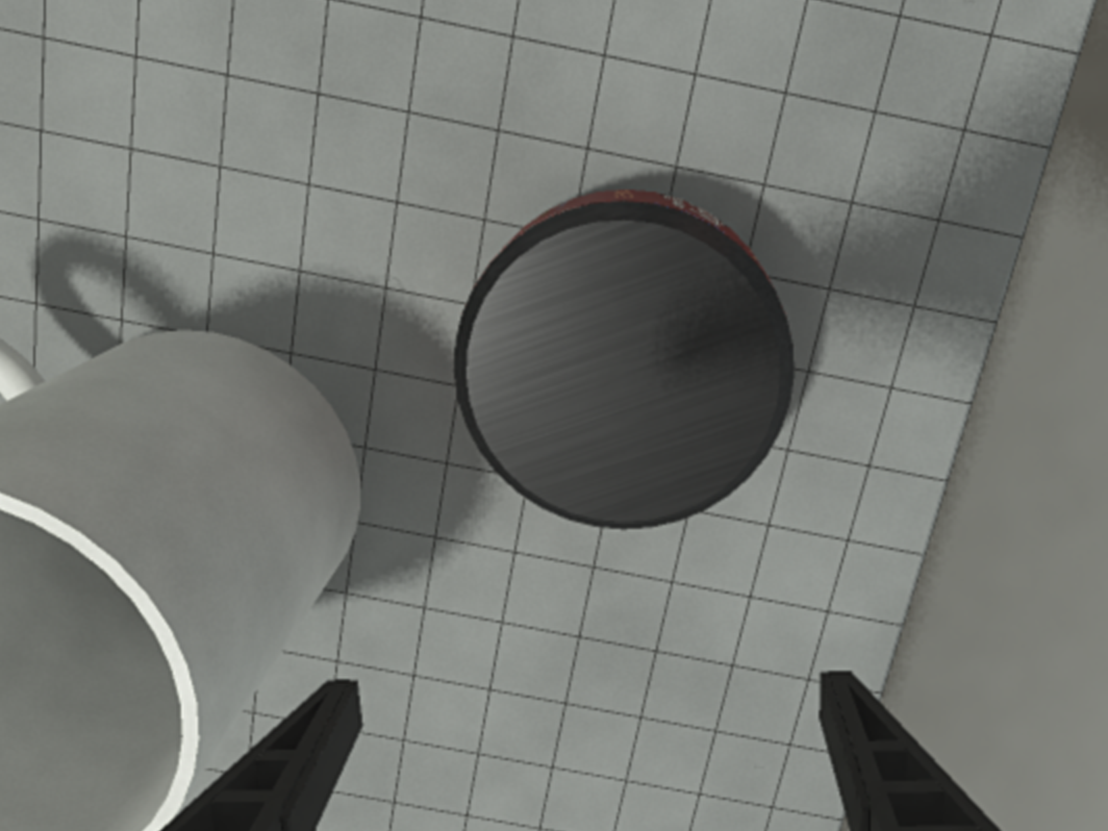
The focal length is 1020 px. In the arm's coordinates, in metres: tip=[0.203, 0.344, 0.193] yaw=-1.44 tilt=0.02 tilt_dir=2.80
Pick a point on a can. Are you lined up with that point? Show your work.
Can: at (623, 361)
Going straight down, the gripper lands at: (619, 420)
Error right in the image ≈ 0.001 m
Error up in the image ≈ 0.015 m
Image right, in the arm's axes = (cos(yaw), sin(yaw)) = (cos(-1.44), sin(-1.44)) = (0.130, -0.991)
Image up, in the arm's axes = (-sin(yaw), cos(yaw)) = (0.991, 0.130)
Move = error right × image right + error up × image up = 0.001 × (0.130, -0.991) + 0.015 × (0.991, 0.130) = (0.015, 0.001) m
New position = tip + move = (0.203, 0.344) + (0.015, 0.001) = (0.218, 0.345) m
Length of the move = √(0.015² + 0.001²) = 0.015 m
Lined up (within 0.02 m)? 0.015 < 0.02, so yes
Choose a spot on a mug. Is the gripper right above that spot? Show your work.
Mug: at (184, 530)
Going straight down, the gripper lands at: (619, 420)
Error right in the image ≈ -0.086 m
Error up in the image ≈ -0.003 m
Image right, in the arm's axes = (cos(yaw), sin(yaw)) = (cos(-1.44), sin(-1.44)) = (0.130, -0.991)
Image up, in the arm's axes = (-sin(yaw), cos(yaw)) = (0.991, 0.130)
Move = error right × image right + error up × image up = -0.086 × (0.130, -0.991) + (-0.003) × (0.991, 0.130) = (-0.014, 0.085) m
New position = tip + move = (0.203, 0.344) + (-0.014, 0.085) = (0.189, 0.429) m
Length of the move = √((-0.014)² + 0.085²) = 0.086 m
Lined up (within 0.02 m)? 0.086 ≥ 0.02, so no
